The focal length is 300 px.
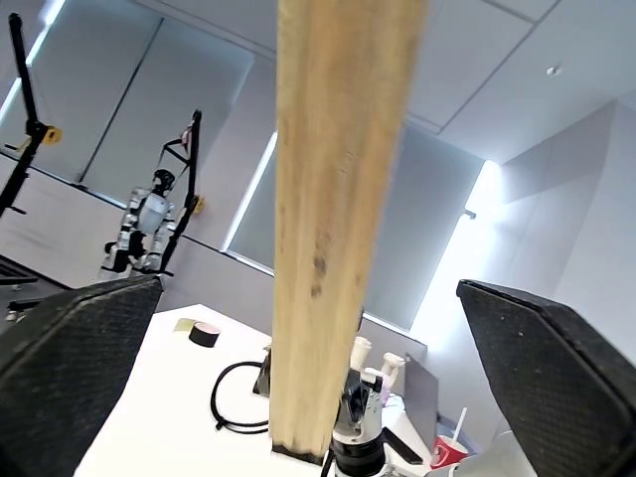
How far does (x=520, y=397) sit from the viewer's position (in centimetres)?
7.0

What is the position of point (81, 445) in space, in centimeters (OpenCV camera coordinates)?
(-5.0, 4.0, 6.4)

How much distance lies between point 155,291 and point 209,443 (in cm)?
58.7

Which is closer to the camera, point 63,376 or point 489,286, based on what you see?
point 63,376

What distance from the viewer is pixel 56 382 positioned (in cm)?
5.6

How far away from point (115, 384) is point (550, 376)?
100mm

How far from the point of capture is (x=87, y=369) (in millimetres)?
66

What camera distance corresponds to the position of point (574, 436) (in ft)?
0.182

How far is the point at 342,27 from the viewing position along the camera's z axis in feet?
0.280

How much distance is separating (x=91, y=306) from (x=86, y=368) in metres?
0.013

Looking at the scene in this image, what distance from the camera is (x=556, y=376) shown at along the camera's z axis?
0.060m

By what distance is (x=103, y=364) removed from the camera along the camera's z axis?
0.071 meters

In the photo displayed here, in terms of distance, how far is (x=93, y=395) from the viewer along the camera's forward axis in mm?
67

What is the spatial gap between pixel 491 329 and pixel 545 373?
2.0cm

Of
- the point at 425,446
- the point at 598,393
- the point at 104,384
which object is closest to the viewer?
the point at 598,393

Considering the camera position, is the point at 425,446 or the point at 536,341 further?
the point at 425,446

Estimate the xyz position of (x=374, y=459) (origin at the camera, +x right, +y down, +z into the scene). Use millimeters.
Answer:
(67, 238, 362)

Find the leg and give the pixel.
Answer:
[333, 219]
